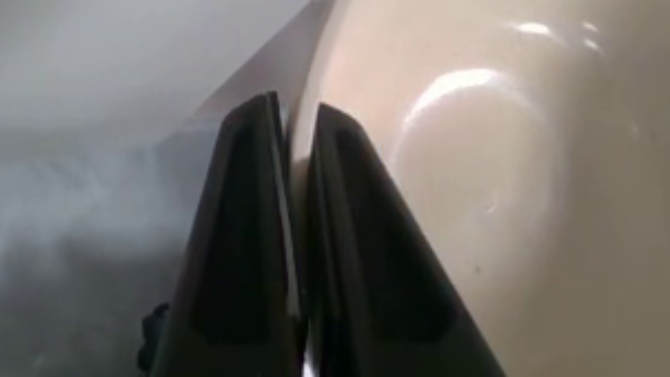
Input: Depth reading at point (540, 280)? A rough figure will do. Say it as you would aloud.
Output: Eighteen centimetres
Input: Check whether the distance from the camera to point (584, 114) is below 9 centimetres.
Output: No
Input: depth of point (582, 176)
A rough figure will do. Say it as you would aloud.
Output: Nineteen centimetres
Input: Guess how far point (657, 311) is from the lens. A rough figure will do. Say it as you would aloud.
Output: Eighteen centimetres
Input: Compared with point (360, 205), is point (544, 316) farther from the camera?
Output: Yes
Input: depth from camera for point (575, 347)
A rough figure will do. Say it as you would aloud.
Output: Eighteen centimetres
